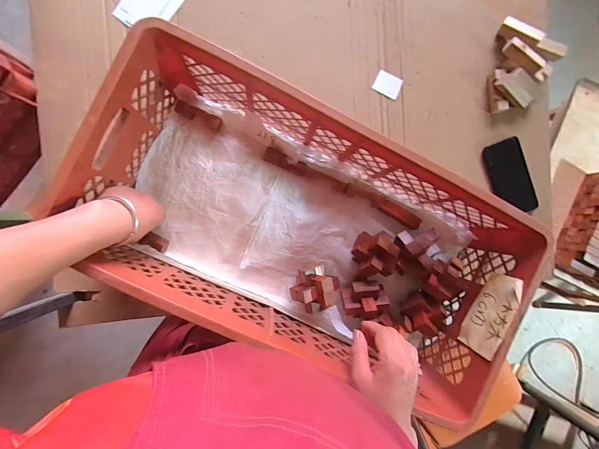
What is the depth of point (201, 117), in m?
0.51
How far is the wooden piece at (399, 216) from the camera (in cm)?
55.5
